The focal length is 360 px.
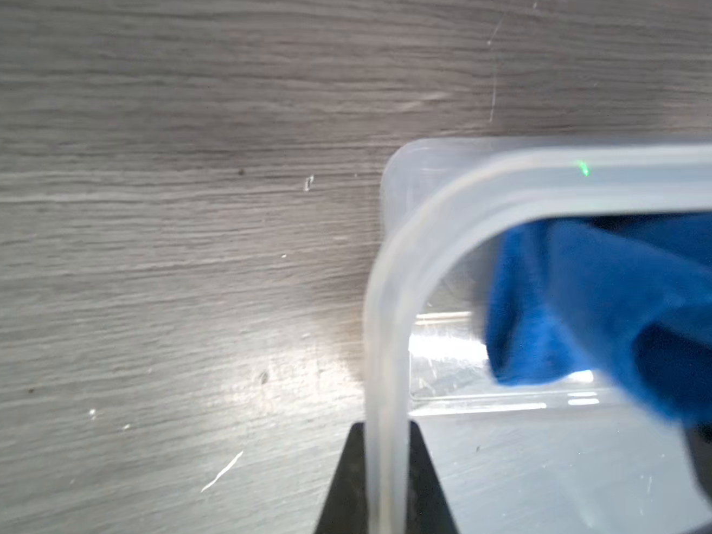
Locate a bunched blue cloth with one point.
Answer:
[692,308]

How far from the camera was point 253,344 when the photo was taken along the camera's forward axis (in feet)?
0.488

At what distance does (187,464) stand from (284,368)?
5.4 centimetres

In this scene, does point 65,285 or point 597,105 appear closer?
point 65,285

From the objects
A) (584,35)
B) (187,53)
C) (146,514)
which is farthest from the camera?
(146,514)

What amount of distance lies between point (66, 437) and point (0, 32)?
0.124 meters

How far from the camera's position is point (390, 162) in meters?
0.137

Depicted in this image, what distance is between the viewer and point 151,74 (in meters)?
0.110

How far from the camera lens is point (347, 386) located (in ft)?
0.548

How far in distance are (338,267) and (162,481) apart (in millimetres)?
109

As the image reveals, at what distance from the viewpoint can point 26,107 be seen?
0.347 ft

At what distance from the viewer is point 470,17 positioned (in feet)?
0.414

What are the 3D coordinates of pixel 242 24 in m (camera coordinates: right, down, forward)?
(-0.035, -0.071, 0.111)

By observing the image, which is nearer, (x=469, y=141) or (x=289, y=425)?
(x=469, y=141)

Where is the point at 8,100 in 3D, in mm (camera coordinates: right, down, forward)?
(-97, -44, 104)

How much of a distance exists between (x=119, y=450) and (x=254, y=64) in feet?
0.467

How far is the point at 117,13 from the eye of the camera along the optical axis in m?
0.103

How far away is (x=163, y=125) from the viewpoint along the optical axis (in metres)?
0.115
